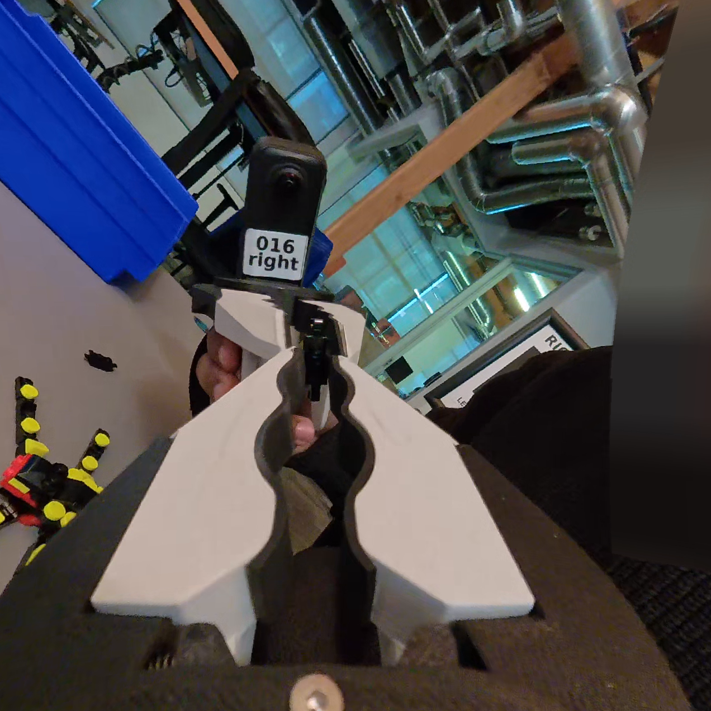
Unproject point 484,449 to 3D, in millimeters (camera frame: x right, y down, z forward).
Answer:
(92, 72, 332)

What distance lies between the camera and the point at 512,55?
3.561 metres

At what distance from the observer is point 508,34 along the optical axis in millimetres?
2834

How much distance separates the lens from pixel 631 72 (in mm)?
2607

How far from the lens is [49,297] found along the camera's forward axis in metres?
0.321

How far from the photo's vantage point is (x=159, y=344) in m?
0.443

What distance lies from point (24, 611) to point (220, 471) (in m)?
0.036

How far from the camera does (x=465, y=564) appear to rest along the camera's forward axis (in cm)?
6.8

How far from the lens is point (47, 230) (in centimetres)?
39.8

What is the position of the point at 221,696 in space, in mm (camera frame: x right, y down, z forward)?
(-15, 39, 46)

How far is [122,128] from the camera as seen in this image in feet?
1.835

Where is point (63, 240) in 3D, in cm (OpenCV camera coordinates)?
(-27.4, -10.2, 41.0)

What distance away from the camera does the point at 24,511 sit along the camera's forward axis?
0.175m
